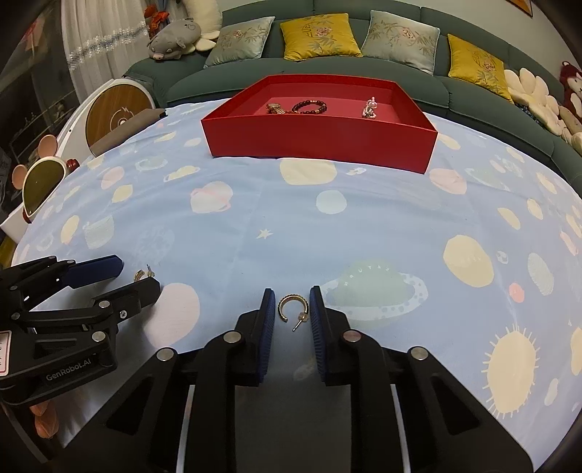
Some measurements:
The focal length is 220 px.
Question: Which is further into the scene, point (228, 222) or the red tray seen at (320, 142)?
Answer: The red tray seen at (320, 142), it's more distant.

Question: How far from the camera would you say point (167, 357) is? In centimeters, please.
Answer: About 6 cm from the camera.

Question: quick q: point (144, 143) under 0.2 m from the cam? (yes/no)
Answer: No

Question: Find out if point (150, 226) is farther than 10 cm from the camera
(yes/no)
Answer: Yes

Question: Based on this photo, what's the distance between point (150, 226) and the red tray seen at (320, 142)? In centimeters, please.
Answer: Close to 18 cm.

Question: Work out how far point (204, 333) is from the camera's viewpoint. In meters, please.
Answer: Approximately 0.12 m.

